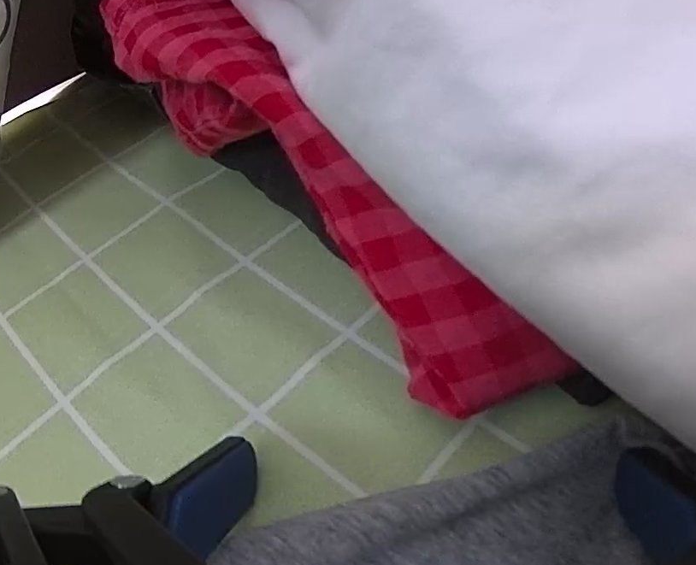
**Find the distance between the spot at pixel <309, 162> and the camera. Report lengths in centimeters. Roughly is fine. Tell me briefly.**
The spot at pixel <309, 162> appears at a camera distance of 15 centimeters.

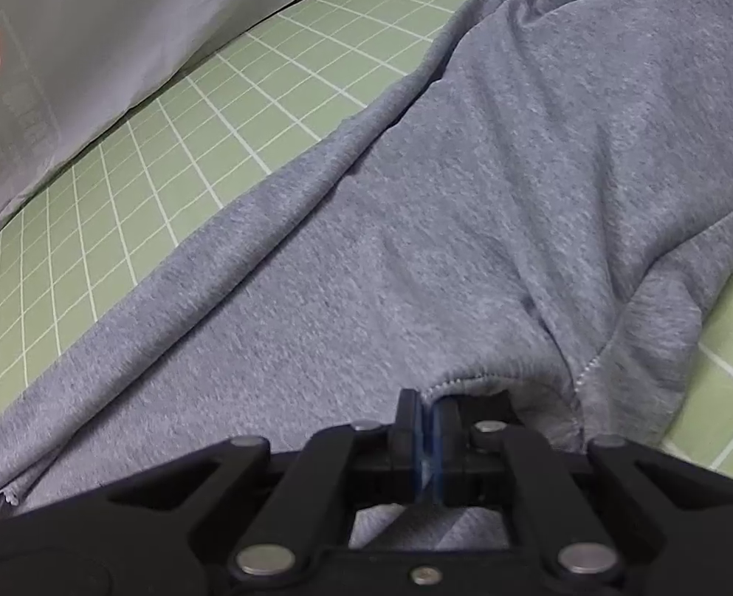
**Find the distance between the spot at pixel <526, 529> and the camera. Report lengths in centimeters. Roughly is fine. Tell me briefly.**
The spot at pixel <526, 529> appears at a camera distance of 6 centimeters.

